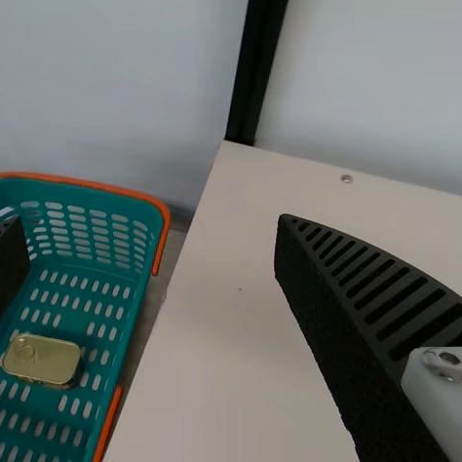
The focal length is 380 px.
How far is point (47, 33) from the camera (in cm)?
53.5
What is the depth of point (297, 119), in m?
0.52
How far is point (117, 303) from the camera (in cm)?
61.6
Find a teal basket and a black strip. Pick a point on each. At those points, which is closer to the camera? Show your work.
Teal basket: pixel (96, 237), depth ≈ 59.5 cm
Black strip: pixel (248, 111), depth ≈ 48.6 cm
Compare the depths: 48.6 < 59.5
Closer to the camera: black strip
